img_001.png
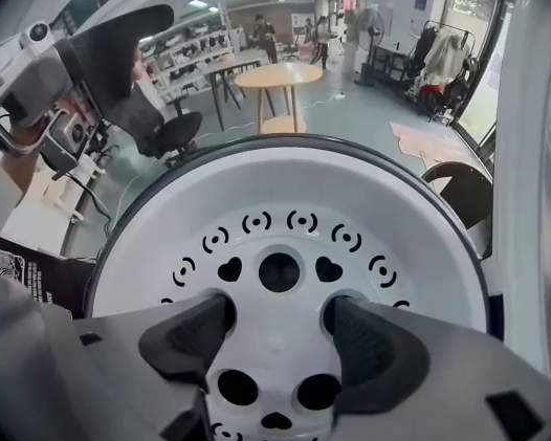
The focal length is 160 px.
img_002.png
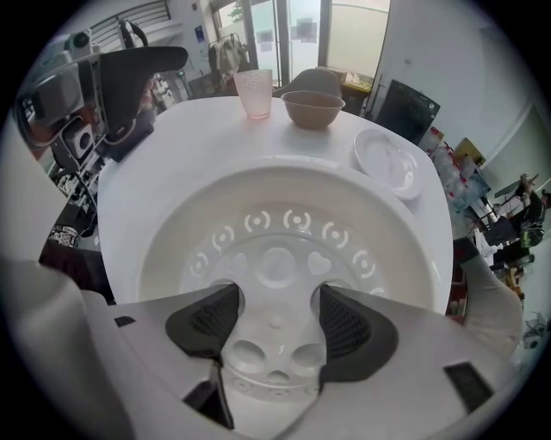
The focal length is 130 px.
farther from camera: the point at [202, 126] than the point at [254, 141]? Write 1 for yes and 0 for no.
1
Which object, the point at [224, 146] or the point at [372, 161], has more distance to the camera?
point at [224, 146]
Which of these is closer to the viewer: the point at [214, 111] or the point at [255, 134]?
point at [255, 134]
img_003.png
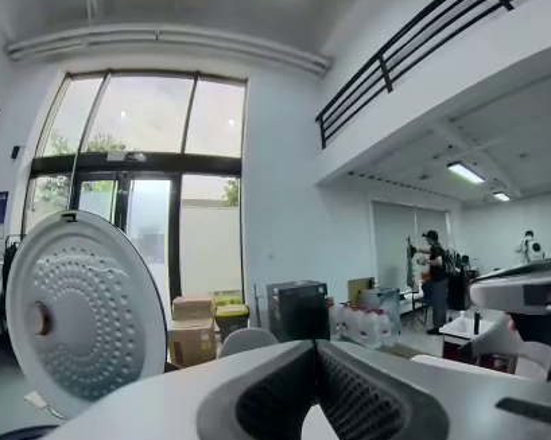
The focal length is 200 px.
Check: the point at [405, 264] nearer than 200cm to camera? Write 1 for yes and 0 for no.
0
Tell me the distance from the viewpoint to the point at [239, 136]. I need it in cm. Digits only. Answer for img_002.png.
27
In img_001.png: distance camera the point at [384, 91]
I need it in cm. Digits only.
226
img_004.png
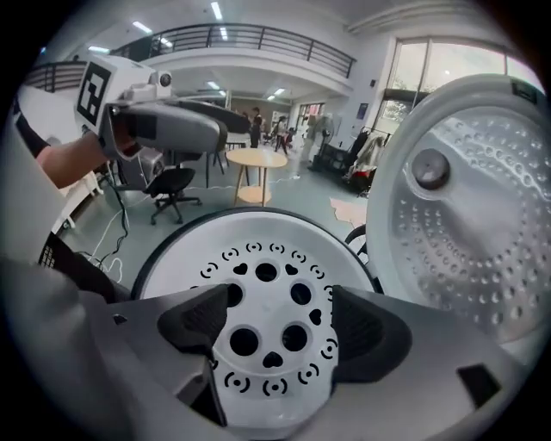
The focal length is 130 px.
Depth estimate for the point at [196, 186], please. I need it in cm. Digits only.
193
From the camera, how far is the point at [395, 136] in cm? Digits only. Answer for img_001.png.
157
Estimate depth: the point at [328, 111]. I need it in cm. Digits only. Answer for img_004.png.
377
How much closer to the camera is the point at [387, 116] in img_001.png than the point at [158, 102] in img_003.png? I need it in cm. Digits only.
143
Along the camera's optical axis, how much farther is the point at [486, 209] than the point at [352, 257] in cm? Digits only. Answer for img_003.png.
61
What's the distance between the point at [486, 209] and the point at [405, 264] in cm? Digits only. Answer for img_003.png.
336
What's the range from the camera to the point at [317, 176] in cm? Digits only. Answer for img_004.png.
339
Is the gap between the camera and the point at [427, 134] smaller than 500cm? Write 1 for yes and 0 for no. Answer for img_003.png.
1
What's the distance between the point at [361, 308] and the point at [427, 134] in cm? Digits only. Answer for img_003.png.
264
